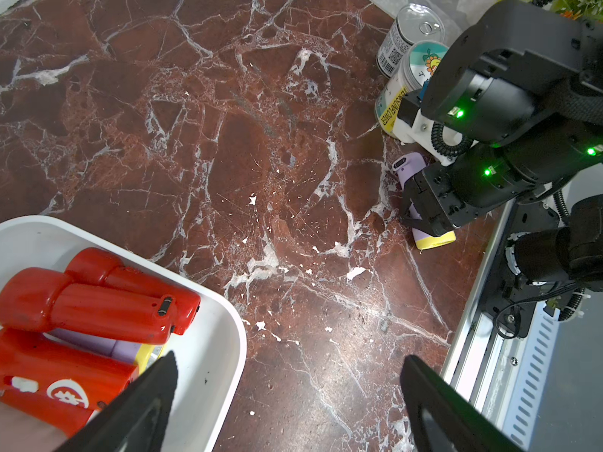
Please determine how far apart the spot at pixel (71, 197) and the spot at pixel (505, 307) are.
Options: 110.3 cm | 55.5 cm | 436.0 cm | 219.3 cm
55.5 cm
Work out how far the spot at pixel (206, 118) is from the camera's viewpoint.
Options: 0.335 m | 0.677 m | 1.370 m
0.335 m
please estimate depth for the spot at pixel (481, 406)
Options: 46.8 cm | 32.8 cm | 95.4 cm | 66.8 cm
32.8 cm
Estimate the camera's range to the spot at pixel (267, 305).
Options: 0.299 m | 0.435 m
0.299 m
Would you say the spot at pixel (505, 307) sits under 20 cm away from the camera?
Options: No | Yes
No
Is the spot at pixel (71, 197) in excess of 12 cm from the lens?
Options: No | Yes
Yes
